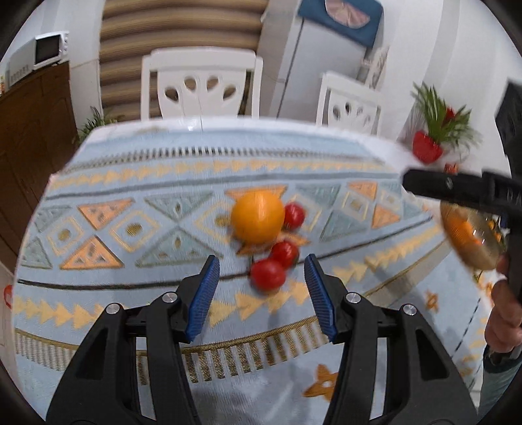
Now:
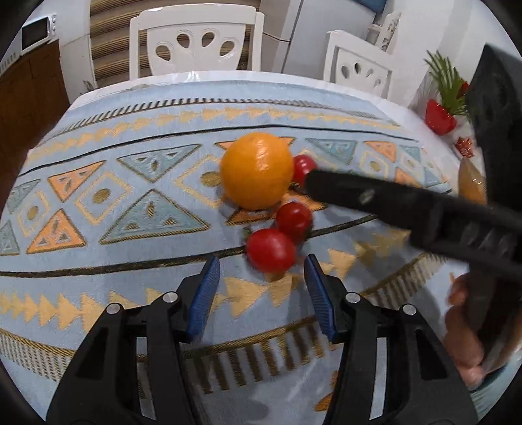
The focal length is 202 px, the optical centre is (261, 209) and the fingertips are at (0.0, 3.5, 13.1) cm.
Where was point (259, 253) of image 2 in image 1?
[259, 276]
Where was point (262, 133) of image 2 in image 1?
[262, 181]
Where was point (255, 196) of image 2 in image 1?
[256, 234]
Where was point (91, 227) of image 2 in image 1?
[127, 253]
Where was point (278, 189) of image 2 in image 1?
[274, 229]
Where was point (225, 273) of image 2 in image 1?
[235, 290]
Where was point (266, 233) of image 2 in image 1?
[264, 261]
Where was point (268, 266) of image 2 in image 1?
[266, 285]
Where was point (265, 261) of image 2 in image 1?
[263, 281]
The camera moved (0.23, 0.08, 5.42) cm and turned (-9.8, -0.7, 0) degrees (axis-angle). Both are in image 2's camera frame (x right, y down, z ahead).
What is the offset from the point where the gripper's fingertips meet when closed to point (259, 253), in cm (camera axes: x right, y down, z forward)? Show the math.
Same point in image 1: (259, 276)
Lens distortion: too large to triangulate
Depth by eye ≈ 11.7 cm
Right of the camera = (x − centre x) × depth / focal length = (259 − 261) × 11.7 / 202 = -0.1 cm
Down from the camera = (y − centre y) × depth / focal length = (253 − 209) × 11.7 / 202 = 2.5 cm
From the fingertips = (right, down, depth) − fingertips = (-0.1, 2.5, 11.7) − (0.0, 3.5, 13.1) = (-0.1, -1.0, -1.4) cm
Between the fingers? maybe
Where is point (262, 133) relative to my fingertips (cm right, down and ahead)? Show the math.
Same point in image 1: (262, 181)
Lens distortion: too large to triangulate
Depth by eye ≈ 13.3 cm
Right of the camera ≈ 0.1 cm
Down from the camera ≈ -5.3 cm
From the fingertips = (right, down, depth) − fingertips = (0.1, -5.3, 13.3) − (0.0, 3.5, 13.1) = (0.1, -8.8, 0.2) cm
Between the fingers? no
